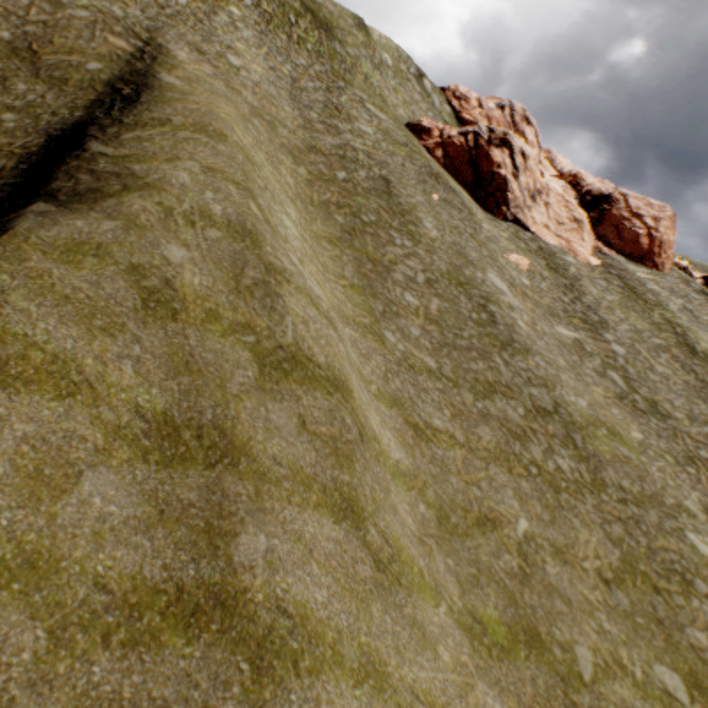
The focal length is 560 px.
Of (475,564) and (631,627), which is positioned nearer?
(475,564)

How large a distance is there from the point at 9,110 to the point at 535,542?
2538cm

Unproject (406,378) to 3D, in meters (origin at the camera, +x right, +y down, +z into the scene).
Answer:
(1.96, 0.82, 21.33)

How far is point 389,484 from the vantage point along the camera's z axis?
15843mm

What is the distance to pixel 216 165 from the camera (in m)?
18.9

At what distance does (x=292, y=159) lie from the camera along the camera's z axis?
30.1m

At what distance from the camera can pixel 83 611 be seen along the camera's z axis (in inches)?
347

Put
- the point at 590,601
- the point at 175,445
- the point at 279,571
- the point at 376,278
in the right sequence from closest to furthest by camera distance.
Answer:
the point at 279,571
the point at 175,445
the point at 590,601
the point at 376,278

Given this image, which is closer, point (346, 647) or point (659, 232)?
point (346, 647)

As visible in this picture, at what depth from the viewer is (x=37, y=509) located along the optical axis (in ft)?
30.7

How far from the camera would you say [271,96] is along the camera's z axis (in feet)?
113

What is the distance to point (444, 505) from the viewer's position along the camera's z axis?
1765 centimetres

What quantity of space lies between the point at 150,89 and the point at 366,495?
20.3 metres

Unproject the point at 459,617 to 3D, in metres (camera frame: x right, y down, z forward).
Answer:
(2.63, 6.47, 14.86)

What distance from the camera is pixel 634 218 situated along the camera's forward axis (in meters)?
48.1

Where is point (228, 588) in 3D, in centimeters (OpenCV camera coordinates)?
(-216, 397, 1008)

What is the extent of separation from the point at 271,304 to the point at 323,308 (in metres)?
3.29

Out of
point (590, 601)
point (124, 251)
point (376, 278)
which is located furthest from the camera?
point (376, 278)

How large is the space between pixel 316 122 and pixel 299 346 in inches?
1029

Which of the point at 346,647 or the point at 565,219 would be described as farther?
the point at 565,219

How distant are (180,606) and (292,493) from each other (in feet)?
10.9

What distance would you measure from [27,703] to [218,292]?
929 centimetres

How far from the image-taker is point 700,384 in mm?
33324
